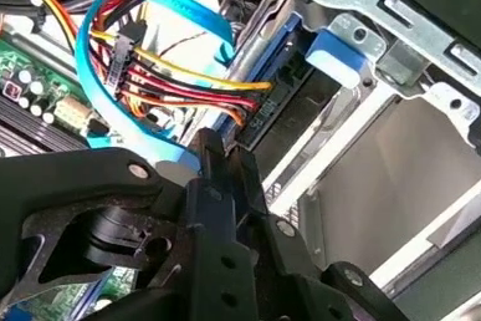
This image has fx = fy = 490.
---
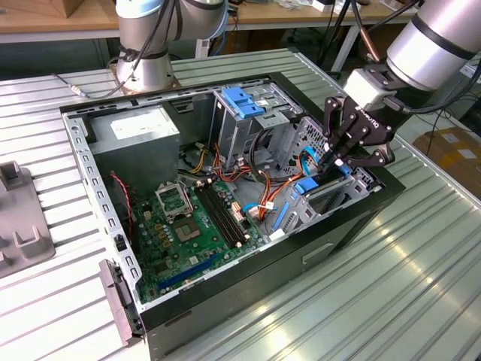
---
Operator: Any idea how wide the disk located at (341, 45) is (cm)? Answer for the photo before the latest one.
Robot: 1.1cm.
